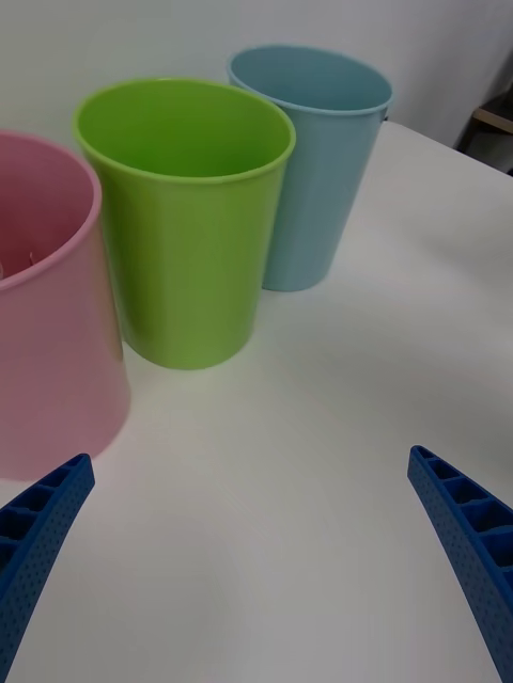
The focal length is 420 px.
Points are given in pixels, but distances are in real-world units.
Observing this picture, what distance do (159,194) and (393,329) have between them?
341 mm

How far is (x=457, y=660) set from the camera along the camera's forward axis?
29.5 cm

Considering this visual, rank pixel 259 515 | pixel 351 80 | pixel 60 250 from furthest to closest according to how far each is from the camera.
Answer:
pixel 351 80 → pixel 259 515 → pixel 60 250

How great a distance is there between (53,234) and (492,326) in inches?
19.81

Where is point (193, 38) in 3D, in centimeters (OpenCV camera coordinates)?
(-6.8, -33.8, 46.1)

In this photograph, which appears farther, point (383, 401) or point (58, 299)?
point (383, 401)

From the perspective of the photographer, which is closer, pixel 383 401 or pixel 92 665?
pixel 92 665

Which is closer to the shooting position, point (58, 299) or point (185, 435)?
point (58, 299)

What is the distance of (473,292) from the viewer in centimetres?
56.9

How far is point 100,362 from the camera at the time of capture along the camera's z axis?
305mm

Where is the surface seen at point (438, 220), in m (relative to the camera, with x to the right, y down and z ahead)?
(0.301, -0.202, 0.684)

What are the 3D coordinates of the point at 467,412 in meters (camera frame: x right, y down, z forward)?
(0.223, 0.072, 0.438)

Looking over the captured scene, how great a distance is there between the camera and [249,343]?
1.566ft

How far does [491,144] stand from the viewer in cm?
147.4

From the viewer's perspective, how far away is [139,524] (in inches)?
13.58

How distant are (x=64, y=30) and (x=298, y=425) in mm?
420

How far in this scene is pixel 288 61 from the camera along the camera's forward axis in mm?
445

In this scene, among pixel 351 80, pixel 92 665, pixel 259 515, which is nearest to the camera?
pixel 92 665

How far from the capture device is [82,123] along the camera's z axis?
1.007 feet

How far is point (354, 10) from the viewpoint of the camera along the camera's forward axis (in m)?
0.646

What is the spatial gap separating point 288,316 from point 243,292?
0.445ft

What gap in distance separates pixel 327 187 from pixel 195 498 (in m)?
0.318

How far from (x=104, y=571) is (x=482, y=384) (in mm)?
416
